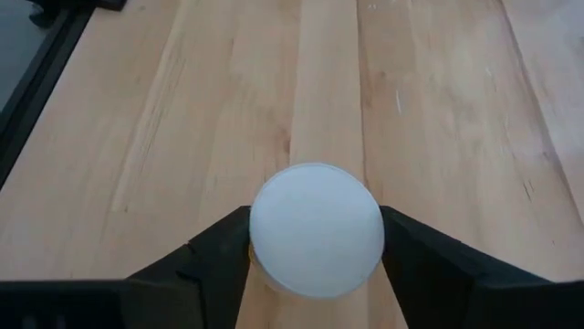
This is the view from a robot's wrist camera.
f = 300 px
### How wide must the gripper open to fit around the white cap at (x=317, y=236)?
4.3 centimetres.

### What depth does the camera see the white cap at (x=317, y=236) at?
9.3 centimetres.

